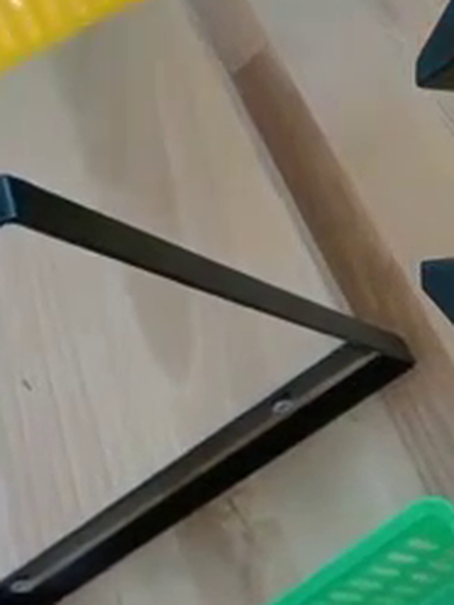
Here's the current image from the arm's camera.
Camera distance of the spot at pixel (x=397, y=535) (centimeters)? 21.6
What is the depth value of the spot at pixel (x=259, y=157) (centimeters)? 29.1
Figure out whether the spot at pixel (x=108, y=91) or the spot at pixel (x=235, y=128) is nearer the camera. spot at pixel (x=235, y=128)
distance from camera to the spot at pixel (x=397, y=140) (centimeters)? 30.9
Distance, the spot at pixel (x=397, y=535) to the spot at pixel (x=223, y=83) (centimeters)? 18.2
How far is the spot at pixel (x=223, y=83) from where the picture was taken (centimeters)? 30.8
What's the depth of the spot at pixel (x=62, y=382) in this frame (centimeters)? 32.2
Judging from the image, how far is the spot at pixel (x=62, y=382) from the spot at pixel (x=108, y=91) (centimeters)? 12.5
